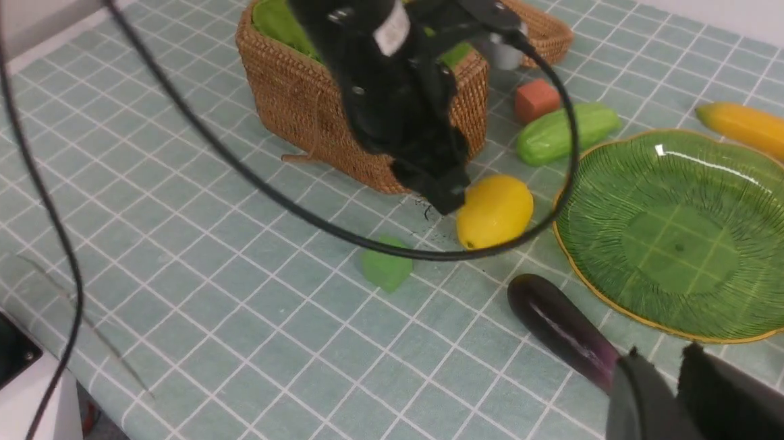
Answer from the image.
Question: Teleop here, how wide is the lemon at pixel <494, 216> so I can set the jaws?
1: 12.3 cm 2: 19.9 cm 3: 32.3 cm 4: 7.6 cm
Answer: 4: 7.6 cm

Question: What's the depth of the lemon at pixel <494, 216> in this frame?
1: 18.2 cm 2: 26.6 cm 3: 57.1 cm 4: 39.0 cm
Answer: 3: 57.1 cm

Question: What distance separates the cucumber at pixel <544, 135> from the camera?
1: 65.1 cm 2: 132.7 cm
Answer: 1: 65.1 cm

Question: How far away from the viewer does the basket at pixel <295, 93> sit?
1: 132.4 cm 2: 278.2 cm 3: 63.0 cm 4: 30.0 cm
Answer: 3: 63.0 cm

